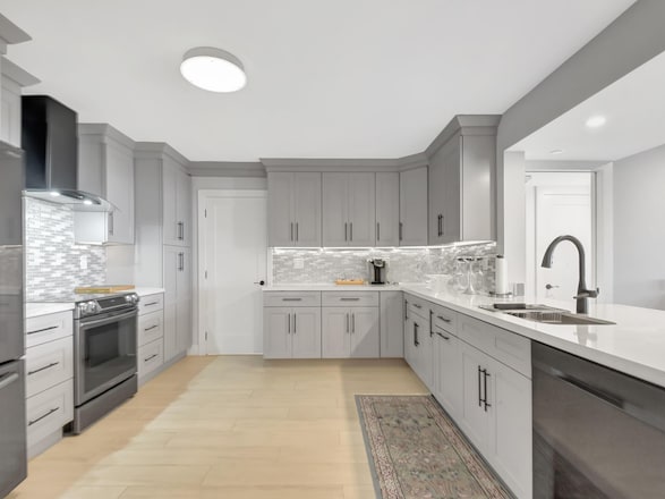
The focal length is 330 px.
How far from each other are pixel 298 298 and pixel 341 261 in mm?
905

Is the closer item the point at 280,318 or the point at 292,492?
the point at 292,492

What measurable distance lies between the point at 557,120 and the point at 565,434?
74.6 inches

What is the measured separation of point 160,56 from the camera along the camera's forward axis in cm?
198

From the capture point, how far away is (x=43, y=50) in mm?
1912

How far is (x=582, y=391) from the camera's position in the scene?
1.21 meters

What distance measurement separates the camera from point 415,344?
3.42m

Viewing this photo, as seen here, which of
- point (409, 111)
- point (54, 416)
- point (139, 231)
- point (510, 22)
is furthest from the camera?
point (139, 231)

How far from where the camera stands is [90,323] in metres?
2.42

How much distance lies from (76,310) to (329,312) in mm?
2406

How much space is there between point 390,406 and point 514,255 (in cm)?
165

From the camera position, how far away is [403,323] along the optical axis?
3.87 m

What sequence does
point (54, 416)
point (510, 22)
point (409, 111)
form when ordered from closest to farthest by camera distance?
point (510, 22), point (54, 416), point (409, 111)

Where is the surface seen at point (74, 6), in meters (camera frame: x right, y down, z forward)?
(-1.26, -1.19, 1.58)

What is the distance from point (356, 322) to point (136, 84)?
308 cm

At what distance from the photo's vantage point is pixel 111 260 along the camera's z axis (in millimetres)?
3536

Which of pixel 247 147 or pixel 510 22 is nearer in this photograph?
pixel 510 22

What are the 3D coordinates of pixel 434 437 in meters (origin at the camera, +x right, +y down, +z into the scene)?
(0.71, 1.30, 2.29)

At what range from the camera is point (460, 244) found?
3390mm

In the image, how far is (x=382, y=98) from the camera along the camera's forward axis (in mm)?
2536

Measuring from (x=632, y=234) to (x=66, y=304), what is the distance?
15.5ft

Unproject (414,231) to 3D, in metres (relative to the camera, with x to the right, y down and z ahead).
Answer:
(1.01, -0.22, 4.10)

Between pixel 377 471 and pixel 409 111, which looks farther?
pixel 409 111
